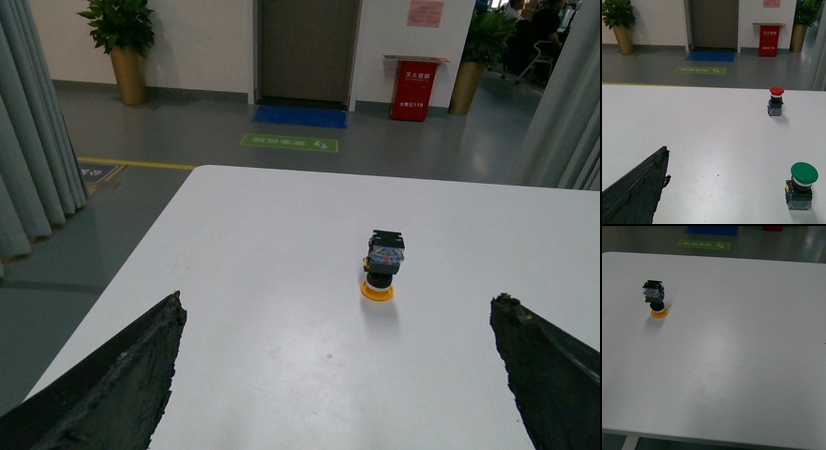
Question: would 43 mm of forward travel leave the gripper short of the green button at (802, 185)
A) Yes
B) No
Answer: A) Yes

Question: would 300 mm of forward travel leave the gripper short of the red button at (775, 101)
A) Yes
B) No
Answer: A) Yes

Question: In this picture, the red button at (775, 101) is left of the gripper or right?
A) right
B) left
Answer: A) right

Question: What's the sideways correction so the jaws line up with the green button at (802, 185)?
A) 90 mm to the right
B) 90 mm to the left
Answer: A) 90 mm to the right

